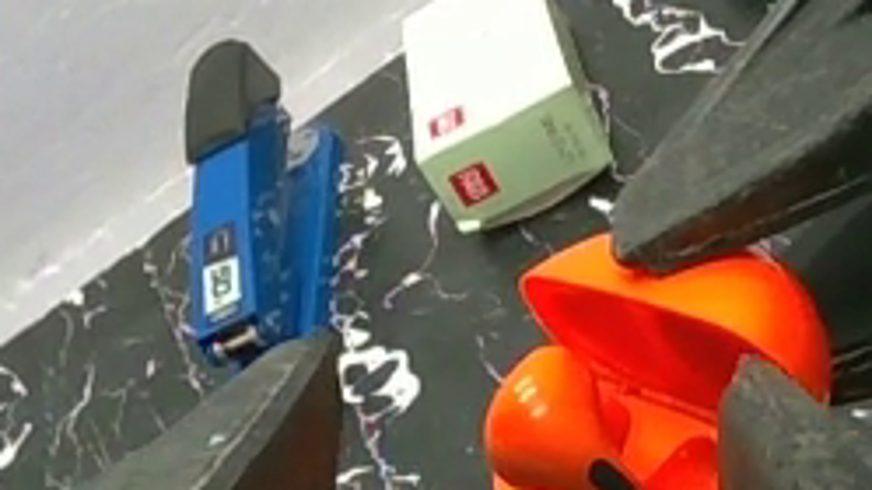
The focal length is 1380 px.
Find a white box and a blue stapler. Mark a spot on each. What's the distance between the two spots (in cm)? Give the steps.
White box: pixel (506, 120), depth ≈ 42.7 cm
Blue stapler: pixel (264, 180), depth ≈ 48.0 cm
Difference in the image plane ≈ 8.7 cm
Depth difference = 48.0 - 42.7 = 5.3 cm
Total distance = √(difference in the image plane² + depth difference²) = √(8.7² + 5.3²) = 10.2 cm
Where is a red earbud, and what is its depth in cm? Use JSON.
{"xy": [558, 425], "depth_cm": 15.6}
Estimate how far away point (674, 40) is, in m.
0.490
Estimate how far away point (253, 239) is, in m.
0.447
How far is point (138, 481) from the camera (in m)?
0.104
